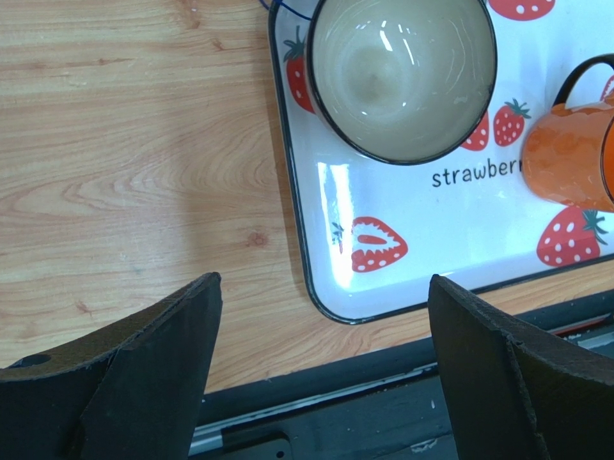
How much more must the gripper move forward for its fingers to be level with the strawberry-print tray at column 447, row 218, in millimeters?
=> 161 millimeters
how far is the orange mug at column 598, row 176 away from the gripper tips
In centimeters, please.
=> 25.2 centimeters
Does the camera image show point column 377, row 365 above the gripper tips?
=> no
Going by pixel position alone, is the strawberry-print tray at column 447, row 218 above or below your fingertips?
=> above
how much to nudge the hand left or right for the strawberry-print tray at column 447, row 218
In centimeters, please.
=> 10.4 centimeters right
